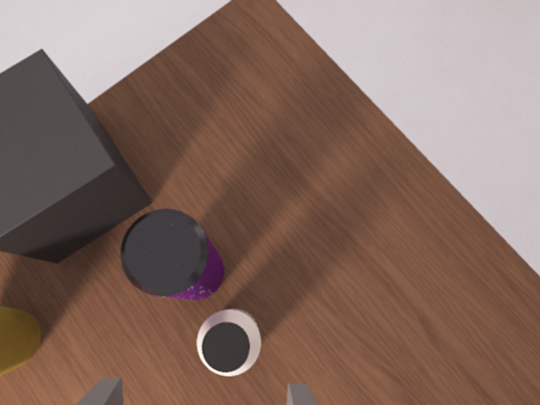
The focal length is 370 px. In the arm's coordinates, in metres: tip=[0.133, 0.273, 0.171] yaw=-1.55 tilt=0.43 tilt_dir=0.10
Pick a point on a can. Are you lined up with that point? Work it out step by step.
Can: at (171, 256)
Spot straight below the gripper: (228, 350)
Offset right in the picture ≈ -0.034 m
Offset up in the picture ≈ 0.054 m
Picture right, in the arm's axes = (cos(yaw), sin(yaw)) = (cos(-1.55), sin(-1.55)) = (0.021, -1.000)
Picture up, in the arm's axes = (-sin(yaw), cos(yaw)) = (1.000, 0.021)
Move = offset right · picture right + offset up · picture up = -0.034 · (0.021, -1.000) + 0.054 · (1.000, 0.021) = (0.053, 0.035) m
Target = tip + move = (0.133, 0.273) + (0.053, 0.035) = (0.186, 0.308) m
Length of the move = √(0.053² + 0.035²) = 0.064 m
Lined up (within 0.02 m)? 0.064 ≥ 0.02, so no
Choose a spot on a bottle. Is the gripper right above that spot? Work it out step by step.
Bottle: at (229, 342)
Spot straight below the gripper: (228, 350)
Offset right in the picture ≈ 0.000 m
Offset up in the picture ≈ 0.005 m
Picture right, in the arm's axes = (cos(yaw), sin(yaw)) = (cos(-1.55), sin(-1.55)) = (0.021, -1.000)
Picture up, in the arm's axes = (-sin(yaw), cos(yaw)) = (1.000, 0.021)
Move = offset right · picture right + offset up · picture up = 0.000 · (0.021, -1.000) + 0.005 · (1.000, 0.021) = (0.005, 0.000) m
Target = tip + move = (0.133, 0.273) + (0.005, 0.000) = (0.138, 0.273) m
Length of the move = √(0.005² + 0.000²) = 0.005 m
Lined up (within 0.02 m)? 0.005 < 0.02, so yes
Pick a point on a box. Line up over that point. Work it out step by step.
Box: at (33, 163)
Spot straight below the gripper: (228, 350)
Offset right in the picture ≈ -0.145 m
Offset up in the picture ≈ 0.123 m
Picture right, in the arm's axes = (cos(yaw), sin(yaw)) = (cos(-1.55), sin(-1.55)) = (0.021, -1.000)
Picture up, in the arm's axes = (-sin(yaw), cos(yaw)) = (1.000, 0.021)
Move = offset right · picture right + offset up · picture up = -0.145 · (0.021, -1.000) + 0.123 · (1.000, 0.021) = (0.120, 0.148) m
Target = tip + move = (0.133, 0.273) + (0.120, 0.148) = (0.253, 0.421) m
Length of the move = √(0.120² + 0.148²) = 0.191 m
Lined up before the move (within 0.02 m)? 0.191 ≥ 0.02, so no
